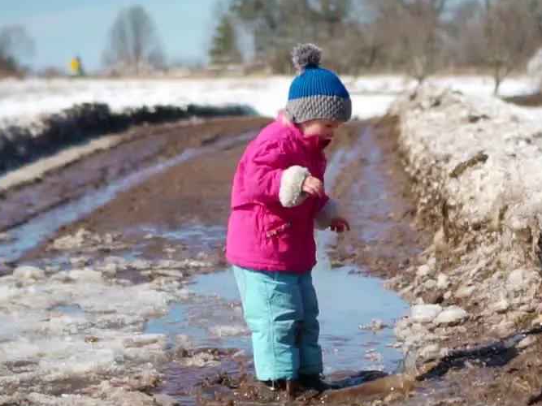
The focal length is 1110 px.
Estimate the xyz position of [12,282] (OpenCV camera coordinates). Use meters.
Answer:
(-2.04, 0.63, 8.82)

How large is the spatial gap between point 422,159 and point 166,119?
19.3m

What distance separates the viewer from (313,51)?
595 centimetres

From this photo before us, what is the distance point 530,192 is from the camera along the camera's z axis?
7.25 meters

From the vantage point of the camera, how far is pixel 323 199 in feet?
18.8

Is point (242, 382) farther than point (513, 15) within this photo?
No

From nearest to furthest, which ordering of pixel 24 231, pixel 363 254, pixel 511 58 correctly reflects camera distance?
pixel 363 254 < pixel 24 231 < pixel 511 58

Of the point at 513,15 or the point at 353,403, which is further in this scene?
the point at 513,15

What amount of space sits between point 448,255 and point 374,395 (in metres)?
3.33

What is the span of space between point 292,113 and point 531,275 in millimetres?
2044

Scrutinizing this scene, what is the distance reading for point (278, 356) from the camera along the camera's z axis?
5.62 m

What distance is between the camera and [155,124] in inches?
1183

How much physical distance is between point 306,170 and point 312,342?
993 millimetres

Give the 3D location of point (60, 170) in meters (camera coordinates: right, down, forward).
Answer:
(-3.42, -0.52, 18.22)

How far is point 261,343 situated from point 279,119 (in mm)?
1166

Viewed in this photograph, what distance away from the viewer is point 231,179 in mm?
16185

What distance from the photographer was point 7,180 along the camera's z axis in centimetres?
1663

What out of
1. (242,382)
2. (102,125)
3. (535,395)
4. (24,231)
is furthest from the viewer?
(102,125)

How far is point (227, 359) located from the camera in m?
6.43

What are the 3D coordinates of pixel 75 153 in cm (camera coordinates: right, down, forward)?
(-368, -94, 2113)

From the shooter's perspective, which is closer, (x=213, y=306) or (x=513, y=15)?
(x=213, y=306)

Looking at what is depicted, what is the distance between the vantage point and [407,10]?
246 feet

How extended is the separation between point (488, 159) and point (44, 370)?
469 cm
